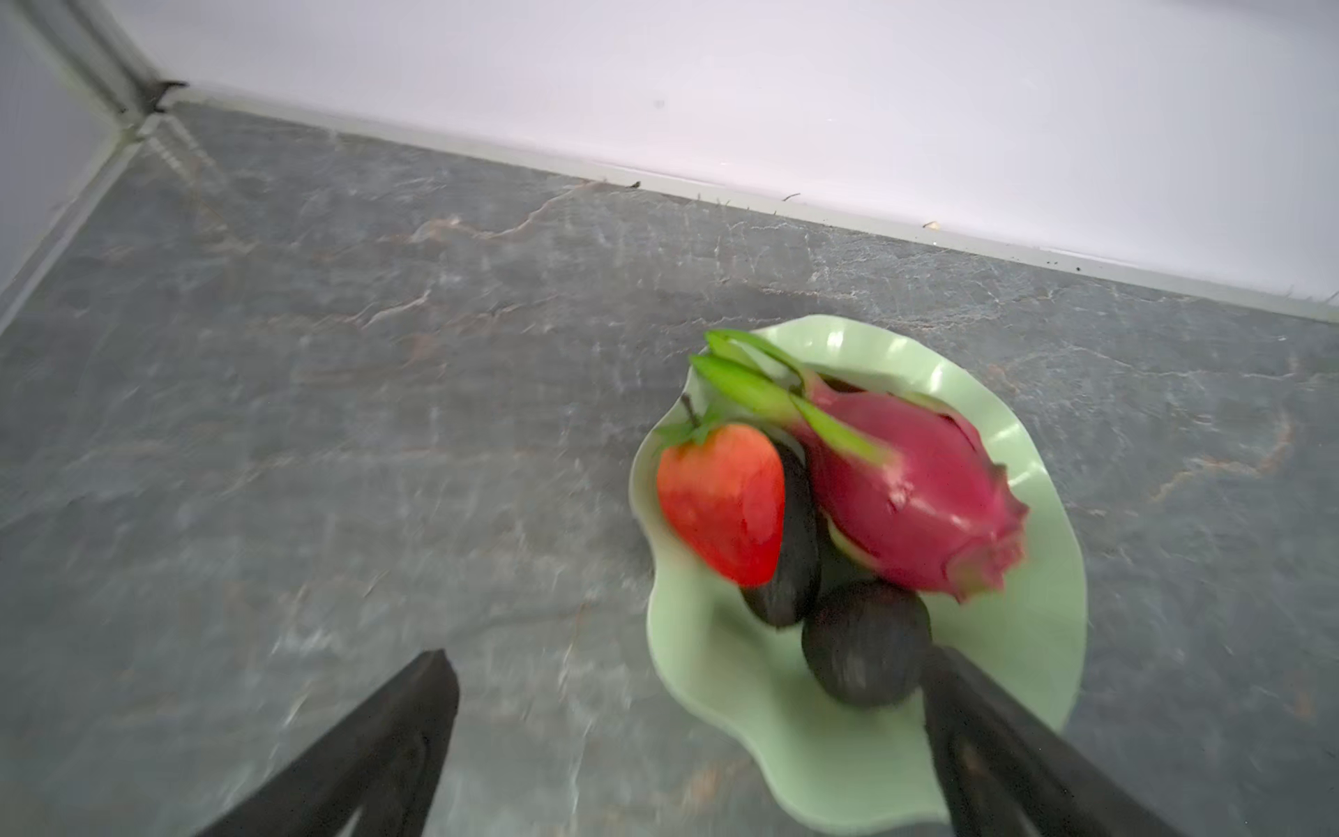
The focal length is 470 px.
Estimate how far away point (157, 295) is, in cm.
28.8
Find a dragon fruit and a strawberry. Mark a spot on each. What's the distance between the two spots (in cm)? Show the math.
Dragon fruit: at (923, 513), depth ≈ 21.2 cm
Strawberry: at (718, 475), depth ≈ 19.8 cm
Offset in the image plane ≈ 9.5 cm
Depth offset = 21.2 - 19.8 = 1.4 cm
Straight-line distance = √(offset in the image plane² + depth offset²) = √(9.5² + 1.4²) = 9.6 cm
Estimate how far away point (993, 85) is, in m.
0.327
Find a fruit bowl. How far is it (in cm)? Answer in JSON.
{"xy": [848, 771], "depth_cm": 19.8}
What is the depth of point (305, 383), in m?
0.281
